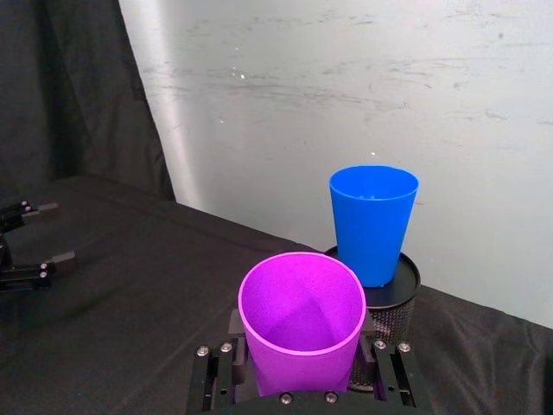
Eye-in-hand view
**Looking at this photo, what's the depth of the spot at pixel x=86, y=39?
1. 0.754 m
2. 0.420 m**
1

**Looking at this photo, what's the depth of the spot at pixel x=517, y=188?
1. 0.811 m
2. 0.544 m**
2

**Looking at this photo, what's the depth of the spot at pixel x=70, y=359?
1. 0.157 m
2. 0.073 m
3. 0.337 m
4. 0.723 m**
3

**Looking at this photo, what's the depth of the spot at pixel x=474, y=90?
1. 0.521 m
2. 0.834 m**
1

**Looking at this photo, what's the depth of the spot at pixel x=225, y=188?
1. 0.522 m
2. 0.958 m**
2

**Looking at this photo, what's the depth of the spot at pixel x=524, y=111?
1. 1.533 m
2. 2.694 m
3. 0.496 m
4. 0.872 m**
3

